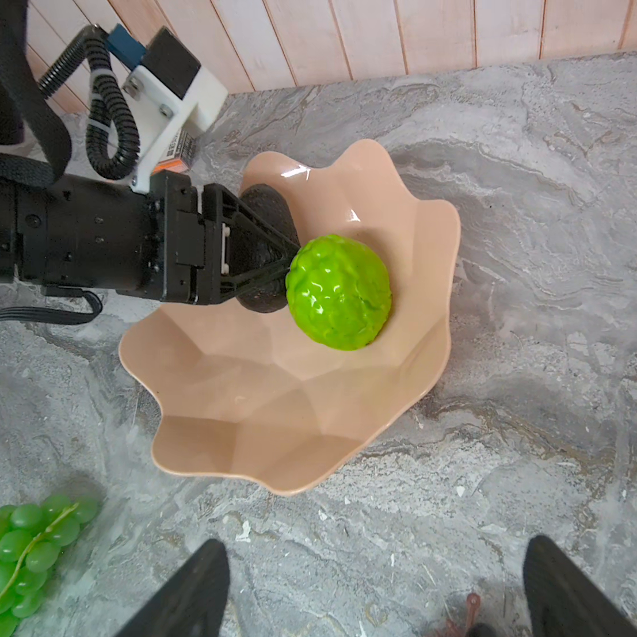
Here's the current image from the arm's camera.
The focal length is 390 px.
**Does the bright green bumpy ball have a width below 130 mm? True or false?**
True.

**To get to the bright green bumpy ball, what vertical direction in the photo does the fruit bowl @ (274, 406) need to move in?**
Up.

